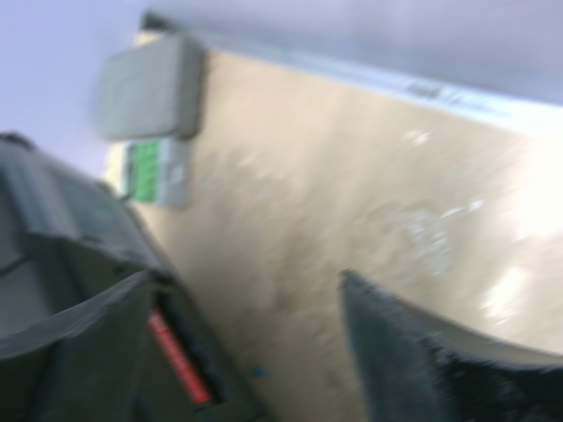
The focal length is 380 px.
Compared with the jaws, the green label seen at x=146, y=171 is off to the left.
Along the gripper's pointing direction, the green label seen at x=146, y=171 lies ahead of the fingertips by 303 millimeters.
